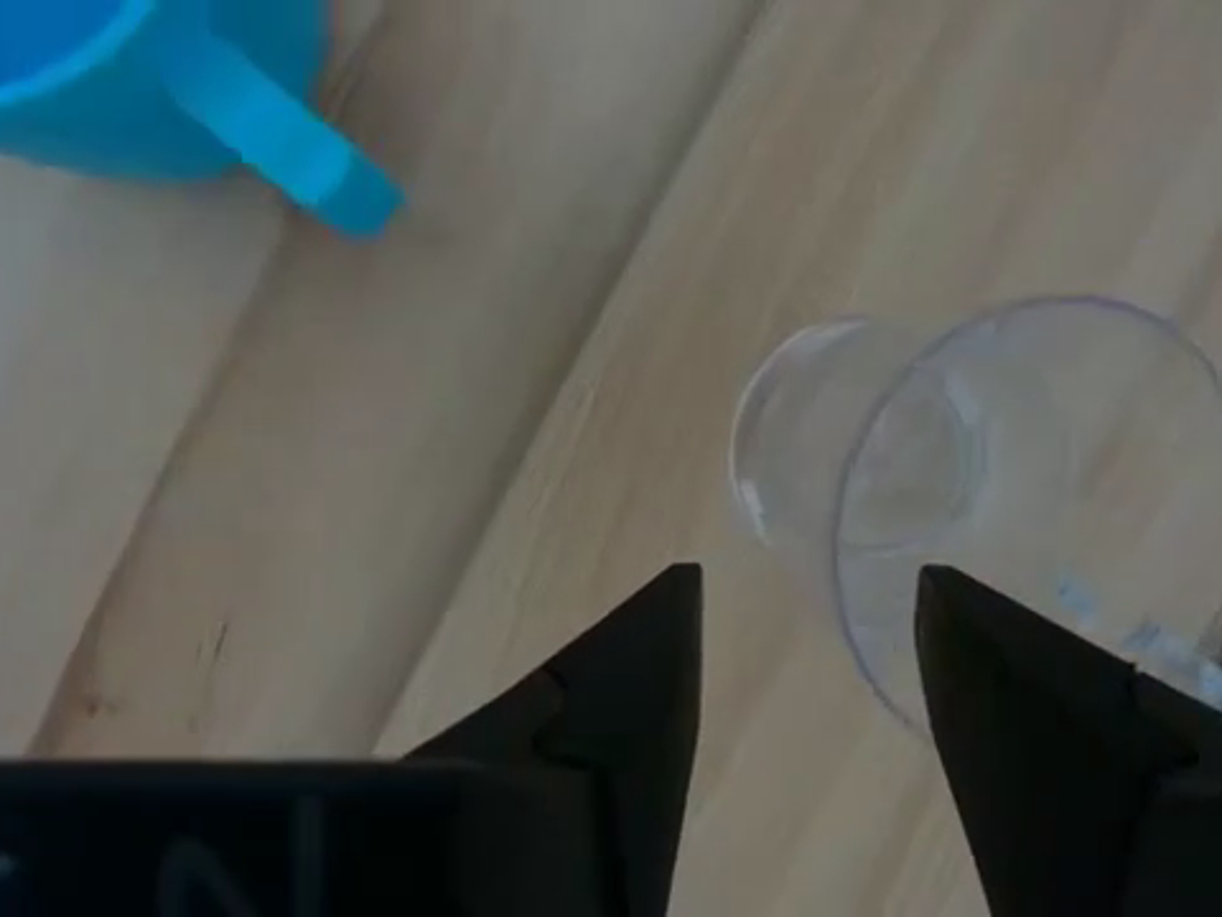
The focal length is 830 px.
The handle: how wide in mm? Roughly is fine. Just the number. 13
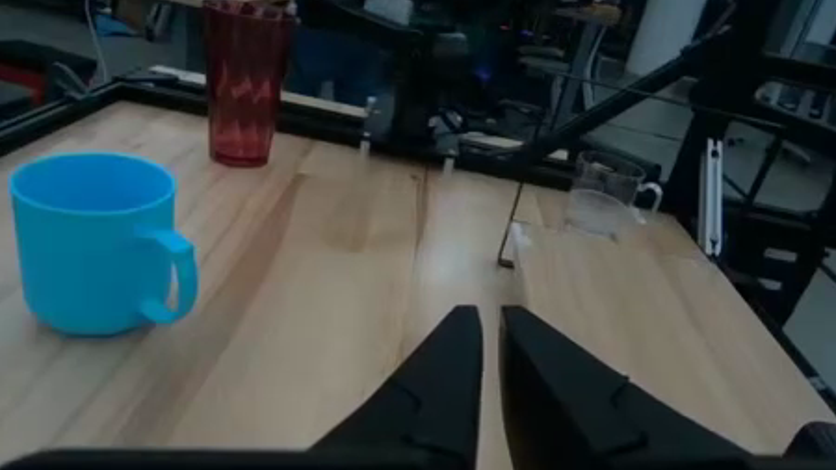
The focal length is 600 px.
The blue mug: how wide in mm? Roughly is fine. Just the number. 86
